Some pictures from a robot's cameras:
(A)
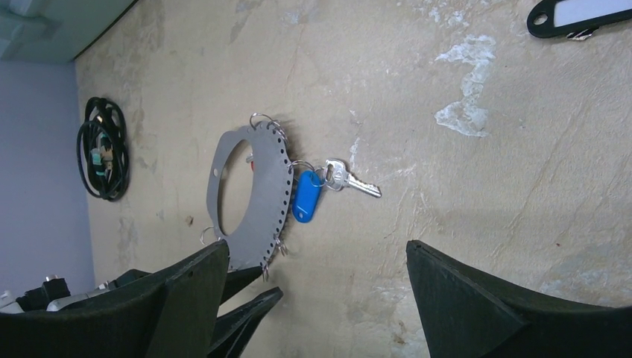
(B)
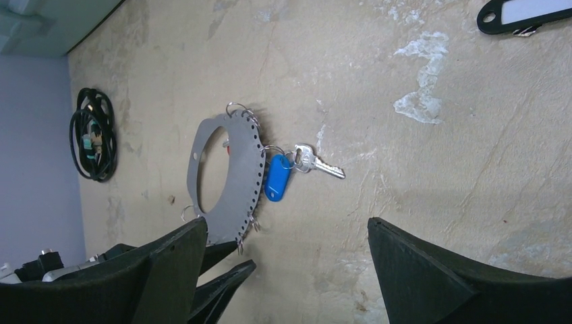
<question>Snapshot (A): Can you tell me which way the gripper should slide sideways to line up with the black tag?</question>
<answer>right</answer>
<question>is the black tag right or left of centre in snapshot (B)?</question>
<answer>right</answer>
